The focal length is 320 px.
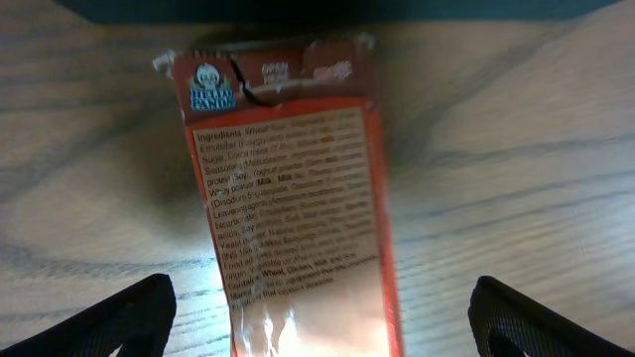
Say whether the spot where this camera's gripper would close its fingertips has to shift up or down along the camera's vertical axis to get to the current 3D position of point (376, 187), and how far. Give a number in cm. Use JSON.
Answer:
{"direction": "up", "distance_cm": 3.1}

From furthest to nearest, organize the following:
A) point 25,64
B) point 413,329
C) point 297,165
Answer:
1. point 413,329
2. point 25,64
3. point 297,165

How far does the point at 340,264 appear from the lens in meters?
0.11

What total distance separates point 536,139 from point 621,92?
48 millimetres

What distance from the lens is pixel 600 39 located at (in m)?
0.15

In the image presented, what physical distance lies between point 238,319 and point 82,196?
89 mm

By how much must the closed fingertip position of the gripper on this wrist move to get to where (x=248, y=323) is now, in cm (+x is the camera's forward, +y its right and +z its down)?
(1.1, -2.3, 1.4)

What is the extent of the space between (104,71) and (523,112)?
18.5 centimetres

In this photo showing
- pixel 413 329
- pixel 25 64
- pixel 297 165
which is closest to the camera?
pixel 297 165

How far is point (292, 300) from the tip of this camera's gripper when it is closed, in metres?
0.01

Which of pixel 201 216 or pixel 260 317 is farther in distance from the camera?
pixel 201 216

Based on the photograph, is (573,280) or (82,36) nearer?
(82,36)

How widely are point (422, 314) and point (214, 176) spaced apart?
0.13 meters

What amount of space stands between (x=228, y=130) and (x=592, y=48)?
17.1 cm

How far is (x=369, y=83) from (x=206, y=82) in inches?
1.98

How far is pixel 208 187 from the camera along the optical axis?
95 millimetres

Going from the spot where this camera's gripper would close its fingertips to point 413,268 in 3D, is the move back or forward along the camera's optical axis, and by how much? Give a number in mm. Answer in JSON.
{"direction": "forward", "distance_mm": 62}

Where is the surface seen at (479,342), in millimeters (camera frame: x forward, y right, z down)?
(90, 45, 46)

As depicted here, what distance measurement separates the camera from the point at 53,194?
0.13 meters

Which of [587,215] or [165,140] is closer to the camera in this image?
[165,140]

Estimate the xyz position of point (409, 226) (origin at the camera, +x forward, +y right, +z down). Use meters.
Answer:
(0.154, 0.043, 0.023)

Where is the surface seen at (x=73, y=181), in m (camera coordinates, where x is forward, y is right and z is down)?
(0.134, -0.104, 0.001)

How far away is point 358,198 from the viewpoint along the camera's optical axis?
0.10 m

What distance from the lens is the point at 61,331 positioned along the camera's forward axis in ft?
0.20

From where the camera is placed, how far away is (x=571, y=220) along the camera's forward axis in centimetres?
16.3

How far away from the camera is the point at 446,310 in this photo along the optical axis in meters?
0.16

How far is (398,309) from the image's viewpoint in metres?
0.12
